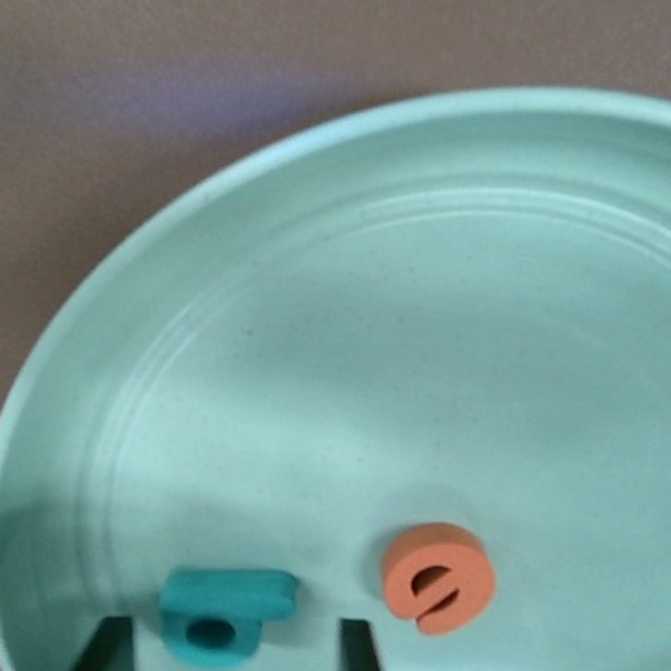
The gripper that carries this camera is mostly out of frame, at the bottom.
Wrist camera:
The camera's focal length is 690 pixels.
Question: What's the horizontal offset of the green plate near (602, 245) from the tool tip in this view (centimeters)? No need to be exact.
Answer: 7 cm to the right

